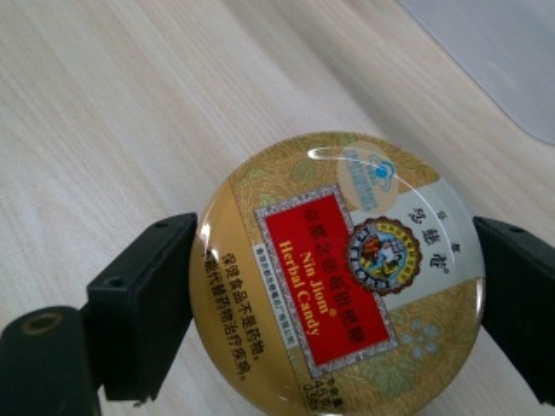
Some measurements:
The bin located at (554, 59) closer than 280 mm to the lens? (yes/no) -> yes
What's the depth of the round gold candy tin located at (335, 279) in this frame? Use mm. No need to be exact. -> 74 mm
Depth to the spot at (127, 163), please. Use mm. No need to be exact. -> 150 mm
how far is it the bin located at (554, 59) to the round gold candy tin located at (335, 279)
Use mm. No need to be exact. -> 156 mm
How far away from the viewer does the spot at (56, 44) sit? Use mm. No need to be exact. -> 163 mm
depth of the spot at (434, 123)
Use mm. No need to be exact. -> 151 mm
